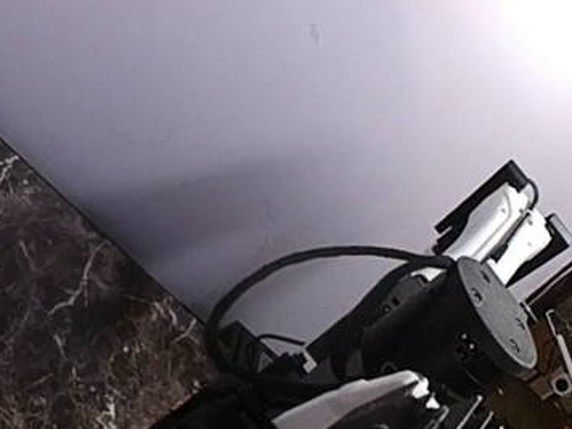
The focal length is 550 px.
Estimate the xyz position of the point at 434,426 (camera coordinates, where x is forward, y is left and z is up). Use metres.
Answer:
(0.117, -0.035, -0.047)

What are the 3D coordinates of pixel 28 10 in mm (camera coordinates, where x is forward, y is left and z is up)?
(712, 365, 310)

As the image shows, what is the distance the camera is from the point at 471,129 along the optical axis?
28.55 inches

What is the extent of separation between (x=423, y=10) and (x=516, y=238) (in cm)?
38.5

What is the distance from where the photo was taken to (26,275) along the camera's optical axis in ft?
1.827

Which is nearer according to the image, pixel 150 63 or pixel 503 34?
pixel 503 34

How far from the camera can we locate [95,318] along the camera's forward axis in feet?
1.968

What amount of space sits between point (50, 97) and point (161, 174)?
20.5 centimetres

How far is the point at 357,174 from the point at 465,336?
22.22 inches

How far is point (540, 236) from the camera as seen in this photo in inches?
17.30

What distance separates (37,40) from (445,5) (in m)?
0.572

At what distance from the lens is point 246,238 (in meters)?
0.803

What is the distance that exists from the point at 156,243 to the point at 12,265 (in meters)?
0.285

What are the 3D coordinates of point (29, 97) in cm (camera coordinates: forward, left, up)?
(75.5, 37.8, 18.4)

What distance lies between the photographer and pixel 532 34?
676 millimetres

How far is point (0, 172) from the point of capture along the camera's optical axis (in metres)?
0.646

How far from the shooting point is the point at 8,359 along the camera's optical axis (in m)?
0.459

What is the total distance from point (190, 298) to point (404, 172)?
14.76 inches

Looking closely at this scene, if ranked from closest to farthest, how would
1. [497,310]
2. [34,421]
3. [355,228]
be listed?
[497,310]
[34,421]
[355,228]

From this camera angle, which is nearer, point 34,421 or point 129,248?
point 34,421

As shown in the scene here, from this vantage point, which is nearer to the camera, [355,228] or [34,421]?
[34,421]

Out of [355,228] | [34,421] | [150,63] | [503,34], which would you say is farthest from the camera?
[355,228]

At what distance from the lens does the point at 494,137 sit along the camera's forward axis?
72.6 cm
